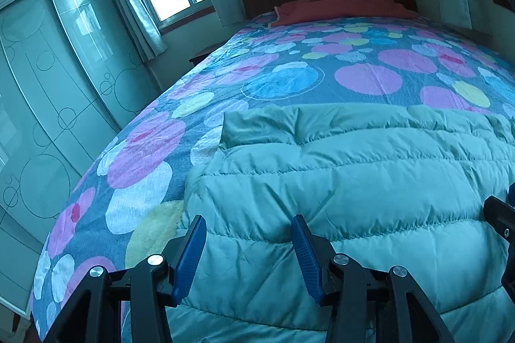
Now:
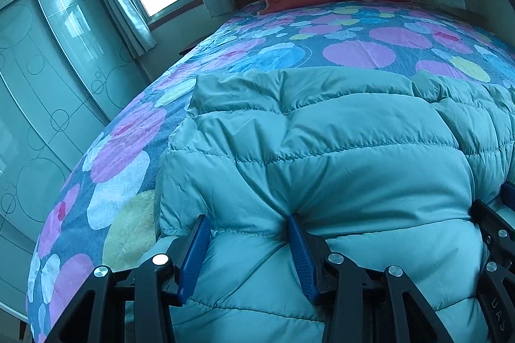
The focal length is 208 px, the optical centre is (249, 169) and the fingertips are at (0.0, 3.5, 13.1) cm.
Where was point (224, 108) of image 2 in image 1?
[249, 143]
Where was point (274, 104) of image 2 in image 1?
[289, 137]
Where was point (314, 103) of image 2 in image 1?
[324, 137]
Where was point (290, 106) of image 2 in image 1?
[304, 139]
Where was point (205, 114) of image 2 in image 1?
[233, 147]
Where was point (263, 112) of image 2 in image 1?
[281, 144]
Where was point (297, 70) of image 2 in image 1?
[309, 107]
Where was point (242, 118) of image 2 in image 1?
[263, 150]
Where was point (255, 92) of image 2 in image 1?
[273, 127]
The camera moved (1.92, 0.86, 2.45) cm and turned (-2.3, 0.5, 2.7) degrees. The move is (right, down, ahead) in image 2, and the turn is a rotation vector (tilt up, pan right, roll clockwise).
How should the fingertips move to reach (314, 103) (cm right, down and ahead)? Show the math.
Same point in image 1: (324, 137)
Lens distortion: too large to triangulate
Depth: about 13.9 cm
Right of the camera: about 4.7 cm
Down from the camera: about -4.8 cm
Offset = (right, down, depth) - fingertips = (4.7, -4.8, 13.9) - (0.0, 3.5, 13.1) = (4.7, -8.3, 0.8) cm
Between the fingers? no
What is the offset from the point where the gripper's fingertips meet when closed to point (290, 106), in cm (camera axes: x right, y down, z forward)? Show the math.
Same point in image 1: (304, 139)
Lens distortion: too large to triangulate
Depth: about 14.8 cm
Right of the camera: about 3.1 cm
Down from the camera: about -4.7 cm
Offset = (right, down, depth) - fingertips = (3.1, -4.7, 14.8) - (0.0, 3.5, 13.1) = (3.1, -8.2, 1.7) cm
Between the fingers? no
